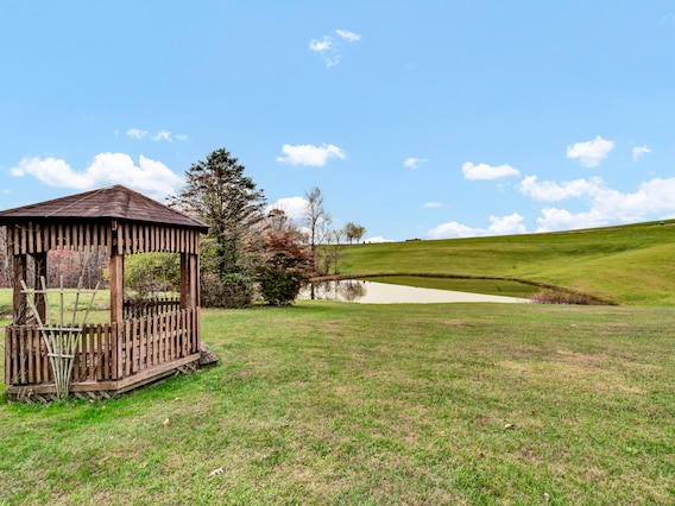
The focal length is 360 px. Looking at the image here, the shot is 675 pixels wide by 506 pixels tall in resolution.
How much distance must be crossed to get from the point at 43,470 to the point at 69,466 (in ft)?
0.70

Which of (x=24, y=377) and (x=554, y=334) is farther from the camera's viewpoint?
(x=554, y=334)

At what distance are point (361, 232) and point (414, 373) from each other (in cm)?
6399

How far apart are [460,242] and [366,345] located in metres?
65.7

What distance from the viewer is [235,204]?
20.1 m

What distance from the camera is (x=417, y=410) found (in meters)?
4.90

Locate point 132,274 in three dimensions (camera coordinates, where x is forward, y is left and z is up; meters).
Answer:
(16.48, 9.31, -1.01)

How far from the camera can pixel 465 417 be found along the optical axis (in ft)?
15.3

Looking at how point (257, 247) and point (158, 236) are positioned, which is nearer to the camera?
point (158, 236)

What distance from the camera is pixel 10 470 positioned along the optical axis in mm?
3587

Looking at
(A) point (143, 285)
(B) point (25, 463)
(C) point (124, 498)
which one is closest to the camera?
(C) point (124, 498)

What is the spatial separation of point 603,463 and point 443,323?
8.44 m

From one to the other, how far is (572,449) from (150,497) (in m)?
4.25

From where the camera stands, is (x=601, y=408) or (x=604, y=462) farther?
(x=601, y=408)

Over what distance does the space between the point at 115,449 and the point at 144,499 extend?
3.68 ft

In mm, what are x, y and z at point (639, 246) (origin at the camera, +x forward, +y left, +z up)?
(45926, -39010, 823)

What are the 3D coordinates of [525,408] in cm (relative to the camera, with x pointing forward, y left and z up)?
(498, -263, -216)

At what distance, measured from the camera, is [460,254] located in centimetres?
5348

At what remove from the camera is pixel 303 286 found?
1870cm

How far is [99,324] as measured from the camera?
5.34 metres

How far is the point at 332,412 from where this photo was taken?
4.80 m

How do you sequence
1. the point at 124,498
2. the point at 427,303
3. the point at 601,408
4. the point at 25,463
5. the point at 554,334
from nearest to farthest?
1. the point at 124,498
2. the point at 25,463
3. the point at 601,408
4. the point at 554,334
5. the point at 427,303

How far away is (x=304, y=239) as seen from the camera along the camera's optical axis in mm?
28631
